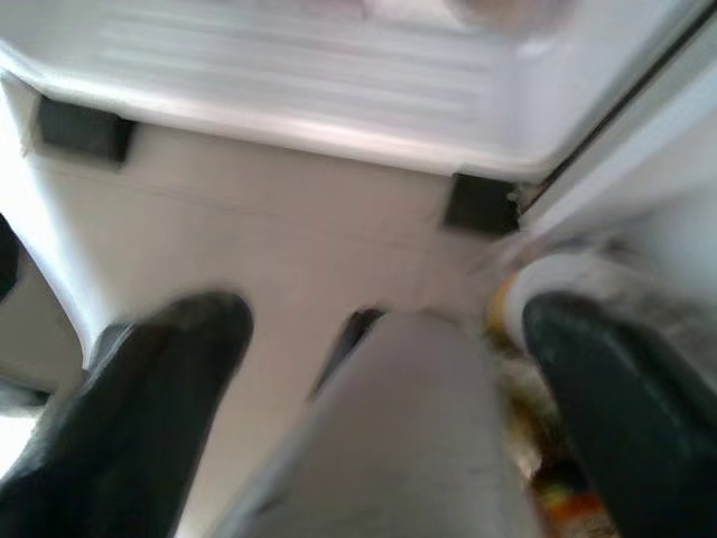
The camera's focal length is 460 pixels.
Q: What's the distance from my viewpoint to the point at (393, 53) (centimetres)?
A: Around 44.7 centimetres.
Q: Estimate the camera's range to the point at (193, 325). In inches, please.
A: 3.0 inches or so.
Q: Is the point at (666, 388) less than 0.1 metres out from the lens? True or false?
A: true
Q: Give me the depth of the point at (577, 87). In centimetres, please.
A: It's 35.6 centimetres away.
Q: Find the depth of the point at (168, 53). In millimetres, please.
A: Maybe 478 millimetres.
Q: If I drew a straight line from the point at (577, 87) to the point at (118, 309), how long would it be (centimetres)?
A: About 54.0 centimetres.
